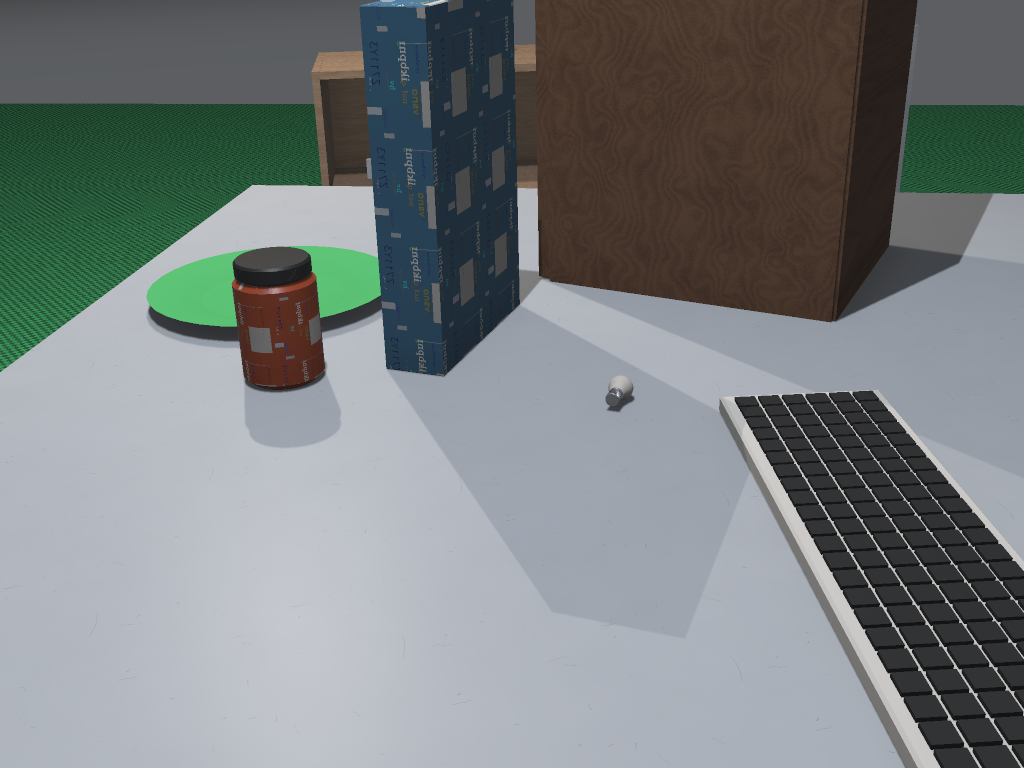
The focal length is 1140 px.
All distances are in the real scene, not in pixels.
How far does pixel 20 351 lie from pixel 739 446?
7.456 ft

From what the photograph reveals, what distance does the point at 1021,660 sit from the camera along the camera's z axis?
59.9 centimetres

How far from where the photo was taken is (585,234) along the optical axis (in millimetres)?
1179

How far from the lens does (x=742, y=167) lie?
107.5cm

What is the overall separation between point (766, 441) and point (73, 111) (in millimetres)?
5375

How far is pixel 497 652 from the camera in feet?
2.11

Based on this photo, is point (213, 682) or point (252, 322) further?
point (252, 322)

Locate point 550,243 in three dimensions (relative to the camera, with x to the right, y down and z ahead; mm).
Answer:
(41, -148, 1202)

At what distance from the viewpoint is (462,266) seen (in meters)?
1.00

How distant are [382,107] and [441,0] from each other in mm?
96

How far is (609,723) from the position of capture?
58.7 cm

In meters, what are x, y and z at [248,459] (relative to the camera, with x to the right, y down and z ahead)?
(-0.199, 0.057, 0.863)

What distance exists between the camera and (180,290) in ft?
3.90

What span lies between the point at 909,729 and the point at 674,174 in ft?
2.19

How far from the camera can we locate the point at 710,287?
3.728 ft

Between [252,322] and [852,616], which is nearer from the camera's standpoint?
[852,616]

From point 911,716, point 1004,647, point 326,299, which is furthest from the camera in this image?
point 326,299
